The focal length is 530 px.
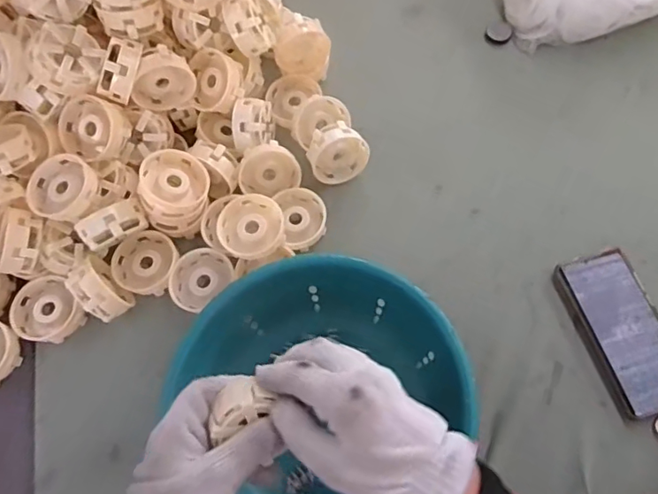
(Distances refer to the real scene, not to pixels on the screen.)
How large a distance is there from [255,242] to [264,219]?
0.083 ft

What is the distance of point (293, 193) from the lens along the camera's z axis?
604 millimetres

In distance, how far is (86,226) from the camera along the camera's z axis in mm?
542

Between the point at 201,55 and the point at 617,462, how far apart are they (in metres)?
0.600

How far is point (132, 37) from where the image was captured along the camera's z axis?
1.838 feet

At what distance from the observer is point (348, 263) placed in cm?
52.0

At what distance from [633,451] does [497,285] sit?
0.661ft

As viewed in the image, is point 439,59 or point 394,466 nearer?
point 394,466

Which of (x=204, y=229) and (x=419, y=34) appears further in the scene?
(x=419, y=34)

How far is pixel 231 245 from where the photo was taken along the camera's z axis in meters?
0.564

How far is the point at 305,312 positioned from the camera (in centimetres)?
55.5

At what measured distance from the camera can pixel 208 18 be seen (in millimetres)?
577

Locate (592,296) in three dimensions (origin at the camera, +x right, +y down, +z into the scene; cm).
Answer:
(28.5, 5.3, 55.3)

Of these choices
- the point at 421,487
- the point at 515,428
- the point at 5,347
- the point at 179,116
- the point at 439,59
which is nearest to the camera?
the point at 421,487

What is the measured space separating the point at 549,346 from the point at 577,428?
0.082 meters

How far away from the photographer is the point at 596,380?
1.721 ft

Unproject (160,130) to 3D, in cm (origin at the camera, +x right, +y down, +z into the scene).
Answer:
(-18.7, -13.0, 59.7)

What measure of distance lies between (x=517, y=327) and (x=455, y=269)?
9.0 cm

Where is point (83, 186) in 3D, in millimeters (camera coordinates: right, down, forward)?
(-244, -61, 543)

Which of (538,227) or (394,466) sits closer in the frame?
(394,466)

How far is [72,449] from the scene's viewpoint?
1.813 feet

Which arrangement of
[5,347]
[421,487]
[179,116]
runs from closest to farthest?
[421,487]
[5,347]
[179,116]

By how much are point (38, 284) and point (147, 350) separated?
0.135 m
